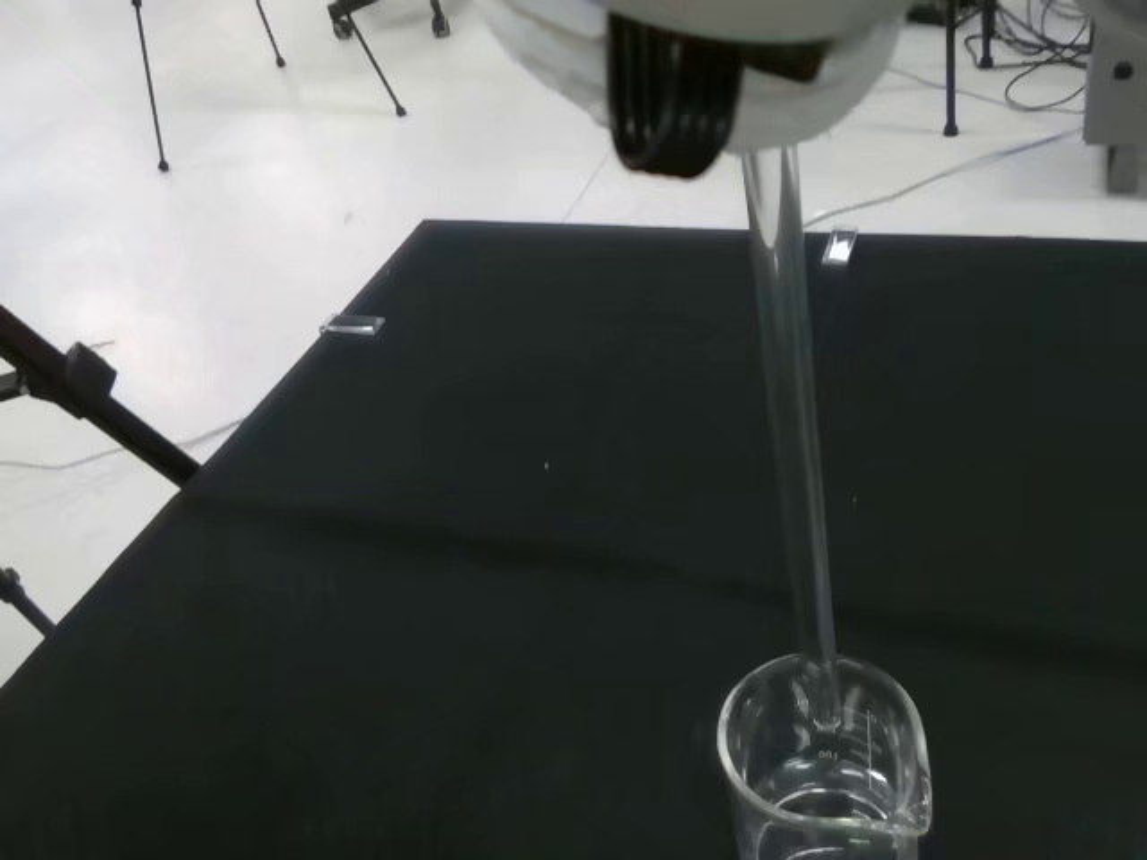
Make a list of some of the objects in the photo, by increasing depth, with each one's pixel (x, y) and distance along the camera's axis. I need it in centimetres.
clear glass beaker: [807, 782], 42.3 cm
black tripod: [79, 380], 66.4 cm

